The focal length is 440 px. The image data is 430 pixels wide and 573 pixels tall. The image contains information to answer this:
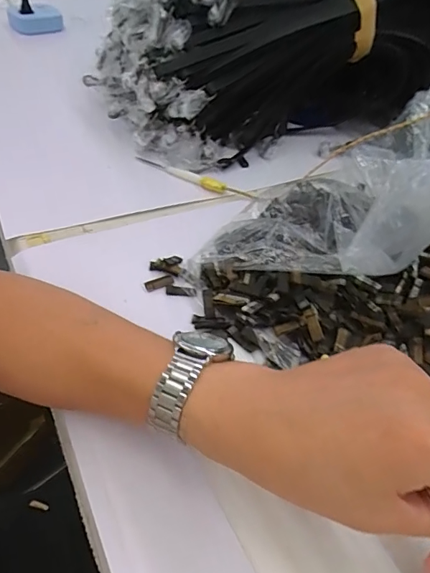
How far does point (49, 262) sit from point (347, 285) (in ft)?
0.989

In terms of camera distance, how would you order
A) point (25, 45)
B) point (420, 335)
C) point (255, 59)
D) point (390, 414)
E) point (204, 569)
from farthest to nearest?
point (25, 45) → point (255, 59) → point (420, 335) → point (204, 569) → point (390, 414)

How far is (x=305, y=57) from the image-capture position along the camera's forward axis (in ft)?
1.841

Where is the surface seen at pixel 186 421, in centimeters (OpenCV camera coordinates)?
(-1.7, 7.8, 25.2)

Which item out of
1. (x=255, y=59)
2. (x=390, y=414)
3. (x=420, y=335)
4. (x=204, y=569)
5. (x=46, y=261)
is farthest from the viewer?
(x=255, y=59)

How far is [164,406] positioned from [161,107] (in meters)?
0.421

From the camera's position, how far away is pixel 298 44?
549mm

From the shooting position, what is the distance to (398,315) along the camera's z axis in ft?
1.267

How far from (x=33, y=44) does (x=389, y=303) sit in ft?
2.908

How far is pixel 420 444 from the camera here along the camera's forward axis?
0.606 feet

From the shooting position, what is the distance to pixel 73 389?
28.8cm

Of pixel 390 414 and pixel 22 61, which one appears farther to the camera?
pixel 22 61

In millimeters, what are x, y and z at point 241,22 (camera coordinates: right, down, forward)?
(31, -321, 543)

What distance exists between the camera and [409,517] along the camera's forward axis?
215 millimetres

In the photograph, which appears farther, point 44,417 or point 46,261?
point 44,417

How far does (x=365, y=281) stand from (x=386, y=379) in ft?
0.678

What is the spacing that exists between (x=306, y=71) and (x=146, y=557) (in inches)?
22.05

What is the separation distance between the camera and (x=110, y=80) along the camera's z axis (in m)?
0.632

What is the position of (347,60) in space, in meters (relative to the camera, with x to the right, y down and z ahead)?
(0.168, -0.291, 0.586)

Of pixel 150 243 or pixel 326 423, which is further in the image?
pixel 150 243

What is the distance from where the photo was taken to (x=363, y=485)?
0.669 ft

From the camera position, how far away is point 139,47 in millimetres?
563

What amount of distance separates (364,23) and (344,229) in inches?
13.44
